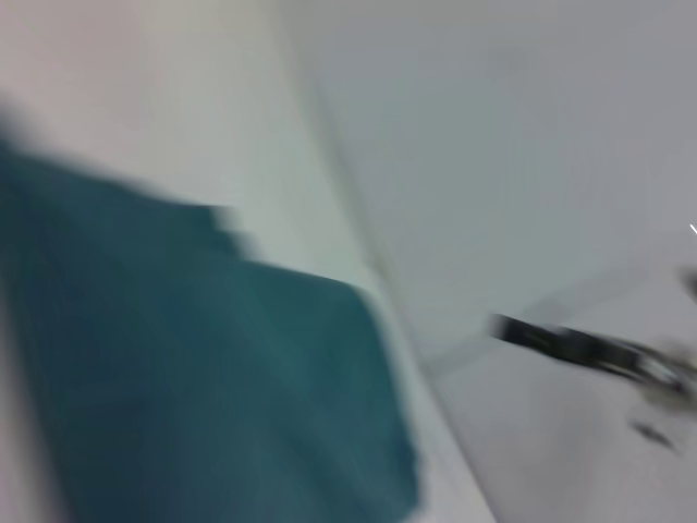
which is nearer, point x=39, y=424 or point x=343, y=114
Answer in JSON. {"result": "point x=39, y=424"}
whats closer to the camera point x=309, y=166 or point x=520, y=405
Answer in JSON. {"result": "point x=520, y=405"}
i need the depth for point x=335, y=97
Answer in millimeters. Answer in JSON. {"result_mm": 1006}
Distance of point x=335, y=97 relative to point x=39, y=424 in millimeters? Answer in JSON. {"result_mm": 818}
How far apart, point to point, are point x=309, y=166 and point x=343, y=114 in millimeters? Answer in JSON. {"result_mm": 94}
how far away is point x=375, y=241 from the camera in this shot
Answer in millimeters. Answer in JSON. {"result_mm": 938}
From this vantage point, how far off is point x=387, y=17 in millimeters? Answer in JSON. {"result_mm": 992}
